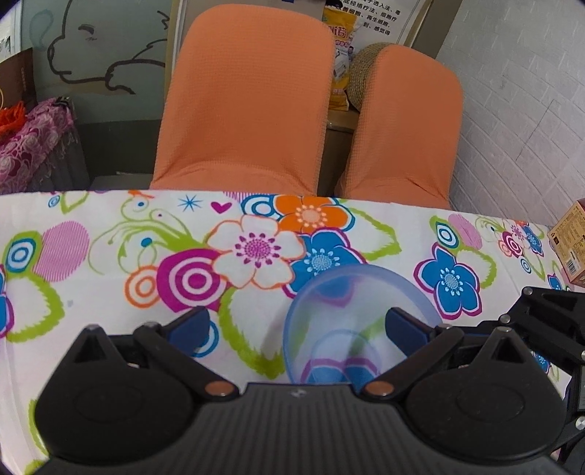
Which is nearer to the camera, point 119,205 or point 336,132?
point 119,205

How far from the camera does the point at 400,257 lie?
0.231 meters

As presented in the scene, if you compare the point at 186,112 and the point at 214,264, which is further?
the point at 186,112

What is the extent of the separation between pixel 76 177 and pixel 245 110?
38.86 inches

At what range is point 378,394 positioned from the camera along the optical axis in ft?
0.191

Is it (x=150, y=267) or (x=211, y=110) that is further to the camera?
(x=211, y=110)

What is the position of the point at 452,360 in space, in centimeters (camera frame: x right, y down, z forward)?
(5.3, 4.2, 7.9)

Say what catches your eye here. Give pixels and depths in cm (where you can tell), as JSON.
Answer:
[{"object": "flowered tablecloth", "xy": [110, 263], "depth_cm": 15.5}, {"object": "clear blue plastic bowl", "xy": [340, 310]}, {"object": "cardboard box", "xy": [570, 244]}]

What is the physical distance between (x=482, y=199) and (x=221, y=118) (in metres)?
0.836

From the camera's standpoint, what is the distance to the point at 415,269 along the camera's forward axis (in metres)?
0.227

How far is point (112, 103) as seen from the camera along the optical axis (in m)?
0.853

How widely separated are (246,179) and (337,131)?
43.7cm

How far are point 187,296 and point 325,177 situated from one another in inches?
34.57

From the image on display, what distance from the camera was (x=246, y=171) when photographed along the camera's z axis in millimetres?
611

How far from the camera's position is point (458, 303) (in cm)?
21.5

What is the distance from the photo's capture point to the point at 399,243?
242 mm

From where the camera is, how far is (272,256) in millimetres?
197

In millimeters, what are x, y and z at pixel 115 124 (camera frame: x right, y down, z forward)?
(-837, -532, 923)
